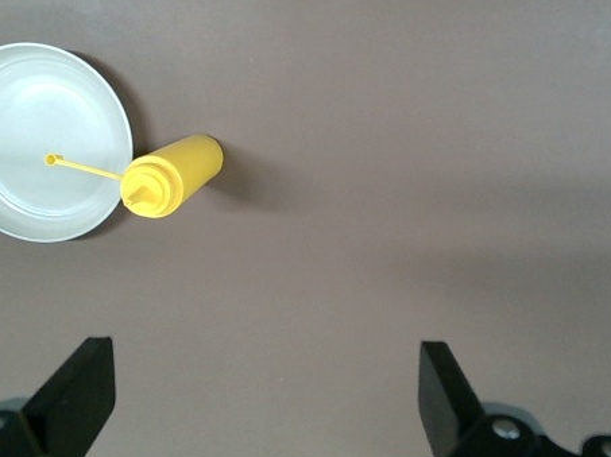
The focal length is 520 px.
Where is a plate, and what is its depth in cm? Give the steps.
Pixel: (24, 103)
Edges: (6, 233), (61, 50)
Size in the image = sqrt((61 - 6)**2 + (233 - 50)**2) = 191 px
Real size ~ 19.7 cm
Depth = focal length * real size / size in the image = 520 * 19.7 / 191 = 53.6 cm
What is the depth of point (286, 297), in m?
0.54
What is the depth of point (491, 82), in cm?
49.1
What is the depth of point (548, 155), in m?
0.50
